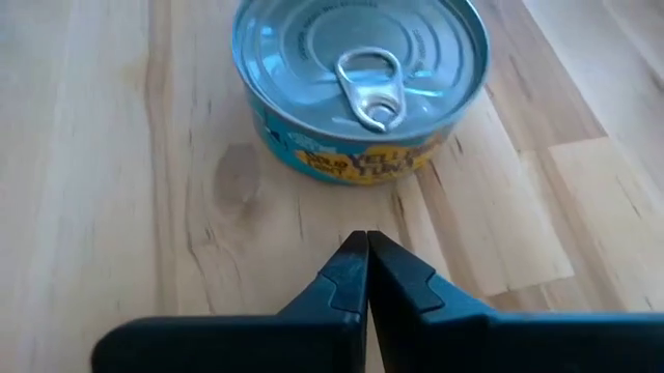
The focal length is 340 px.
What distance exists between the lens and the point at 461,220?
0.402 ft

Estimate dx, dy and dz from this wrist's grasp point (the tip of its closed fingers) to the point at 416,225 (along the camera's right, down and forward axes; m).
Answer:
(0.017, -0.005, 0.011)

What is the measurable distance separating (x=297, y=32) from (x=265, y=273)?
81 millimetres

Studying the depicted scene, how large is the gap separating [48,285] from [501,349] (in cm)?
12.9

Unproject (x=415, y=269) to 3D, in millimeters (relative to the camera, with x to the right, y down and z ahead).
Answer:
(17, 19, 77)

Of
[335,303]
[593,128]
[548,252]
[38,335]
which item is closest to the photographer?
[335,303]

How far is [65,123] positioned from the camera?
5.07 inches

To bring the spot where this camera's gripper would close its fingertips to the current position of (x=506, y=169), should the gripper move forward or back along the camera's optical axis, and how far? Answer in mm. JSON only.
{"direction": "forward", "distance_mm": 24}

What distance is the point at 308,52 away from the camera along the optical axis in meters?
0.111

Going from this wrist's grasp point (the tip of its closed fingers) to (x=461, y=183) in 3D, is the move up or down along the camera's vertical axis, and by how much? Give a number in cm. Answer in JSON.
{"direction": "up", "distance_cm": 2.0}

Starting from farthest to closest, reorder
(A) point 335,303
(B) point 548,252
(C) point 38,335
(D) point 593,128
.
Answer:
(D) point 593,128, (B) point 548,252, (C) point 38,335, (A) point 335,303

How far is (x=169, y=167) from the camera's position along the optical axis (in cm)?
12.4

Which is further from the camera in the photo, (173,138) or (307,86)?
(173,138)

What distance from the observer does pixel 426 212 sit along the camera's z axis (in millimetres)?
123

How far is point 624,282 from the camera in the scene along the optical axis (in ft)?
0.383

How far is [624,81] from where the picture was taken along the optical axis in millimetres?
157

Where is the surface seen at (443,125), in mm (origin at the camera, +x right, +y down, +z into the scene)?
(31, -18, 101)

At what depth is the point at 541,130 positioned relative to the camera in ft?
0.466

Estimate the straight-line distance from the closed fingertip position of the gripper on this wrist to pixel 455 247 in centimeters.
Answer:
3.1

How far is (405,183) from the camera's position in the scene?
12.7 cm

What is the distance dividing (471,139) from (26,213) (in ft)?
0.538

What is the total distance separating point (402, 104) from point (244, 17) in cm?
6.0

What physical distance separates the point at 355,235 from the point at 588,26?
0.562 ft

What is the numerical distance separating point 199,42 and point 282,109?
0.078 meters

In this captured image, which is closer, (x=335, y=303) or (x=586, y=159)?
(x=335, y=303)

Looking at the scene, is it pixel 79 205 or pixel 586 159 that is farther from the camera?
pixel 586 159

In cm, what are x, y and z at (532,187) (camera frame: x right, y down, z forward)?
(7.4, 0.0, 13.0)
